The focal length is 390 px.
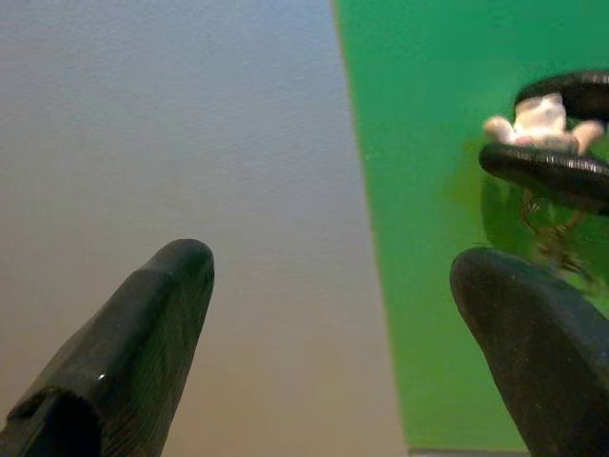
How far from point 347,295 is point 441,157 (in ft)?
0.443

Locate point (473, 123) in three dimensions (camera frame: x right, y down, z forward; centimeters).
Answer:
(9.4, -5.9, 21.8)

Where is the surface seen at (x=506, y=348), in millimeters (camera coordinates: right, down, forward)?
(40, 24, 78)

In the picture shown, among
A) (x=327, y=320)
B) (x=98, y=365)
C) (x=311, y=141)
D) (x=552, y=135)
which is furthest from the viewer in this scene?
(x=327, y=320)

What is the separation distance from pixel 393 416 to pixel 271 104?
1.091ft

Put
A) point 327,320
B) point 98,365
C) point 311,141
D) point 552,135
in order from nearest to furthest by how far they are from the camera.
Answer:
point 98,365
point 552,135
point 311,141
point 327,320

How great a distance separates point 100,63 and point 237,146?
0.096m

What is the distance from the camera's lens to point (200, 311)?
0.092 meters

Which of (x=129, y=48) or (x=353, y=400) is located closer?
(x=129, y=48)

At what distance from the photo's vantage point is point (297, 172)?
25.9 cm

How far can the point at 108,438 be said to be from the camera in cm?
5.7

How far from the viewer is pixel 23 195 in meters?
0.303

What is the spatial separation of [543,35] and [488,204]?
97 mm

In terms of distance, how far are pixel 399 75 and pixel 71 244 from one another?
291 mm

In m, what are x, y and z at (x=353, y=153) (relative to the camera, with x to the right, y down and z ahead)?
(0.029, -0.046, 0.244)

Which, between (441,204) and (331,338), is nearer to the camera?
(441,204)

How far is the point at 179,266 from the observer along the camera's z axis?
82mm

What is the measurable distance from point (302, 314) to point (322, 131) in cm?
16.4

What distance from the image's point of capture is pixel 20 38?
236mm

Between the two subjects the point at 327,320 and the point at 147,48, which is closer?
the point at 147,48

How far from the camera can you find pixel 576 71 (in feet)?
0.634

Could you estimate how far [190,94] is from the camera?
239 millimetres

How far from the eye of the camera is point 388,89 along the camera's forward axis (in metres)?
0.217
